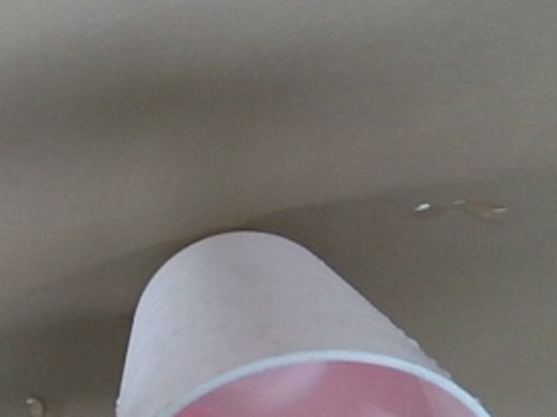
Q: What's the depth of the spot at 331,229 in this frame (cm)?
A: Looks like 22.3 centimeters.
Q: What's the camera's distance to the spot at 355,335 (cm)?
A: I'd say 14.5 centimeters.
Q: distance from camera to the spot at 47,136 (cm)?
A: The camera is 20.0 centimeters from the spot at 47,136.
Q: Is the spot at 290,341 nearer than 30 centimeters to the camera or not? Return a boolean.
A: true
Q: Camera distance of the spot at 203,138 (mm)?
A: About 208 millimeters.
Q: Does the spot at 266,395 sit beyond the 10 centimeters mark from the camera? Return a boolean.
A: true
